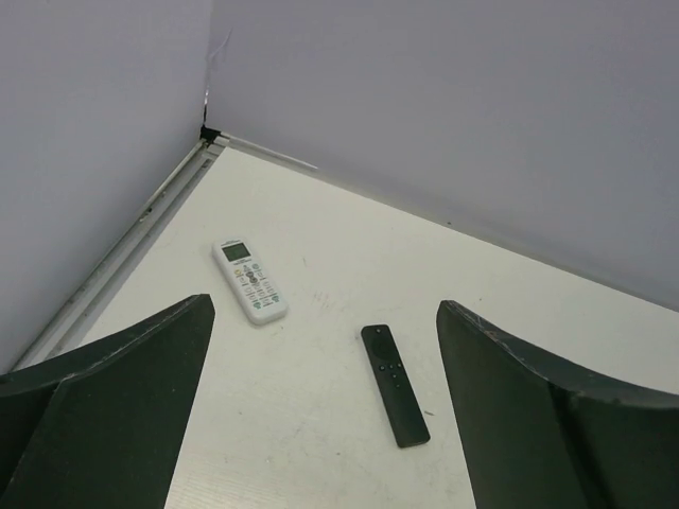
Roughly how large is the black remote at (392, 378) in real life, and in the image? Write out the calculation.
Physical span ≈ 14.6 cm
Endpoints: (375, 326), (415, 444)
Span in pixels = √((415 − 375)² + (444 − 326)²) = 125 px
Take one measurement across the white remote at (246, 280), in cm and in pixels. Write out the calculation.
Physical span ≈ 4.8 cm
Endpoints: (232, 289), (264, 270)
Span in pixels = √((264 − 232)² + (289 − 270)²) = 37 px
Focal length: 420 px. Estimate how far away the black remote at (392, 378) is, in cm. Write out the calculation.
Distance from the camera = focal length × physical span ÷ span in pixels = 420 × 14.6 ÷ 125 = 49.1 cm
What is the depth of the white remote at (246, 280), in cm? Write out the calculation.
Distance from the camera = focal length × physical span ÷ span in pixels = 420 × 4.8 ÷ 37 = 54.5 cm
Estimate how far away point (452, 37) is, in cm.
55.4
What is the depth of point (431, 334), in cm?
56.8
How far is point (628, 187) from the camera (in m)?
0.654
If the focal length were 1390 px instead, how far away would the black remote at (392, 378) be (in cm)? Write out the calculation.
Distance from the camera = focal length × physical span ÷ span in pixels = 1390 × 14.6 ÷ 125 = 162.4 cm
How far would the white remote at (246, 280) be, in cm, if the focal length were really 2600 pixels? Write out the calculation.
Distance from the camera = focal length × physical span ÷ span in pixels = 2600 × 4.8 ÷ 37 = 337.3 cm
